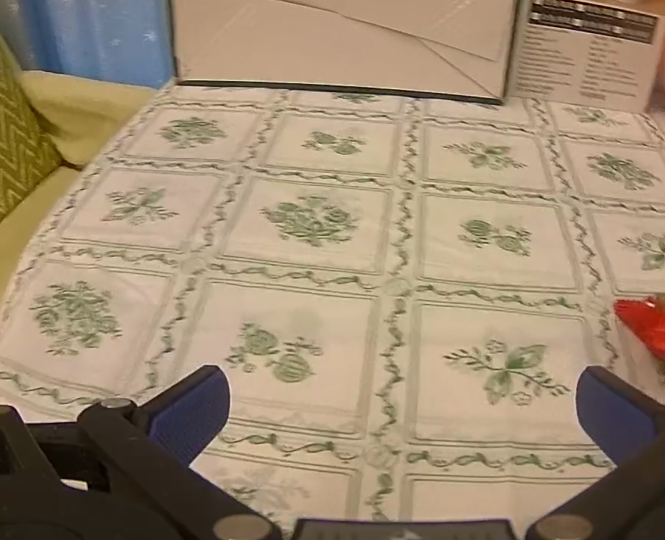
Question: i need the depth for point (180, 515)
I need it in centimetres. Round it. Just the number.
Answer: 7

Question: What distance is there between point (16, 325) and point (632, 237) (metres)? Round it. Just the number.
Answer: 0.34

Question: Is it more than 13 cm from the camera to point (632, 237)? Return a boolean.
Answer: True

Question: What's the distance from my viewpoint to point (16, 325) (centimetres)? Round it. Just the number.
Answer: 25

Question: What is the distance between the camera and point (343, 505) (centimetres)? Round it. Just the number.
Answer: 19

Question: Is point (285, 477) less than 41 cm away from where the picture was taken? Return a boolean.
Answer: True

